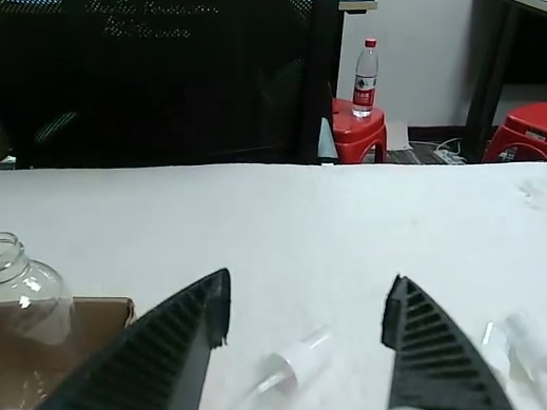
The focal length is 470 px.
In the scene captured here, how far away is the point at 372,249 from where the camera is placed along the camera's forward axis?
41.7 cm

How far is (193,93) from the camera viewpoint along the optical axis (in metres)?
0.68

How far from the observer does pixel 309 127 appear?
742mm

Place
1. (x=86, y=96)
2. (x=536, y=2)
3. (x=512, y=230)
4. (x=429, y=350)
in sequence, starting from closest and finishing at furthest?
(x=429, y=350)
(x=512, y=230)
(x=86, y=96)
(x=536, y=2)

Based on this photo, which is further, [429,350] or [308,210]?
[308,210]

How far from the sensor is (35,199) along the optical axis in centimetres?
48.5

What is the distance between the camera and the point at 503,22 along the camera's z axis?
1.83 m

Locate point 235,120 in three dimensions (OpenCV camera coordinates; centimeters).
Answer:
(-5.7, -12.7, 71.8)

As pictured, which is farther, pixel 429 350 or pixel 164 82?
pixel 164 82

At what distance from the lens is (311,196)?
0.49 meters

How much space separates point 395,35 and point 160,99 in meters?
1.57

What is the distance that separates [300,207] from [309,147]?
1.033ft

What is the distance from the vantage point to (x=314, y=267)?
39.4 cm

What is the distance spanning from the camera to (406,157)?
207.0cm

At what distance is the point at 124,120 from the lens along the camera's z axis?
69.6 centimetres

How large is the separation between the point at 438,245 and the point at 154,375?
376mm

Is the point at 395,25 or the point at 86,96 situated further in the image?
the point at 395,25

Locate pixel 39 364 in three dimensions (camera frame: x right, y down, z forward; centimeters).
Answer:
(-11.4, 7.8, 22.9)

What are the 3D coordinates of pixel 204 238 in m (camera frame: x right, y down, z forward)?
(-0.062, 0.031, 0.427)

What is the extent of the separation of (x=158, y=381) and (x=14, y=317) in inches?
5.74

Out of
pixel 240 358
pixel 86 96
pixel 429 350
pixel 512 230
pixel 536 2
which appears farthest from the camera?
pixel 536 2

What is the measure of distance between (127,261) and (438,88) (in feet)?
6.55

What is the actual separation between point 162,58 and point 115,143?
156 millimetres
